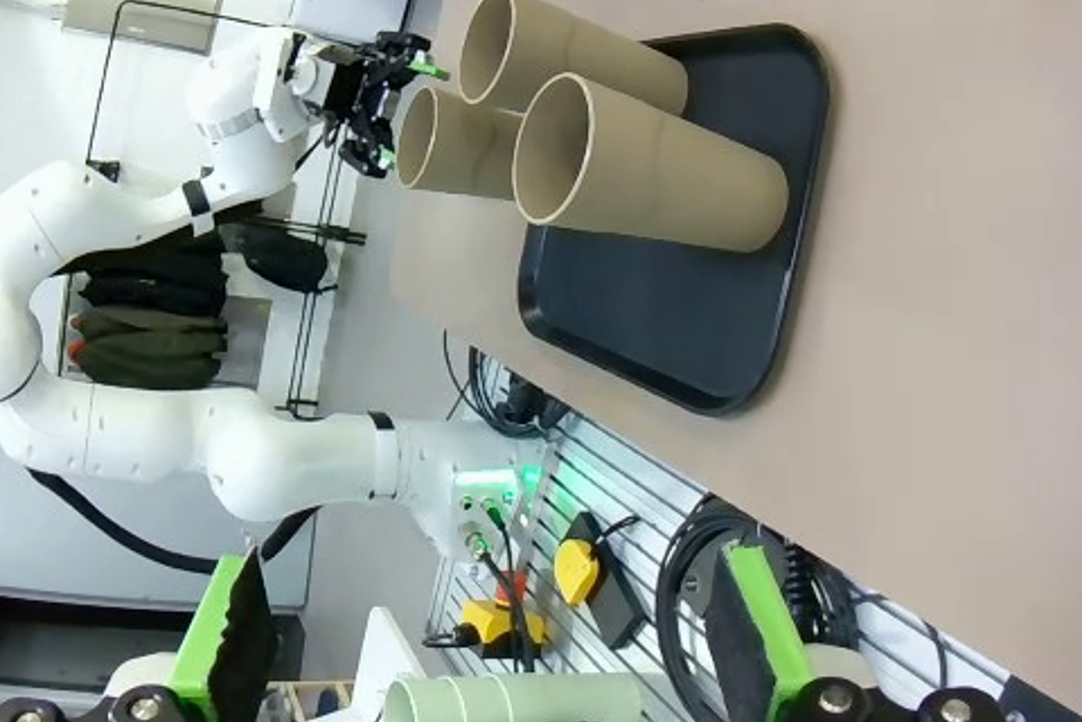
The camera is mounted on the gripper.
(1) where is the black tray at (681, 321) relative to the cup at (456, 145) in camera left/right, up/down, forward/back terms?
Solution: right 16.2 cm / down 13.8 cm / back 5.2 cm
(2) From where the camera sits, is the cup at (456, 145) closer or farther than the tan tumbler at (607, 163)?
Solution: farther
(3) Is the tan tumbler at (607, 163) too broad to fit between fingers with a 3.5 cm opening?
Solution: yep
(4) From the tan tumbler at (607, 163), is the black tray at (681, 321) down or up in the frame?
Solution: down
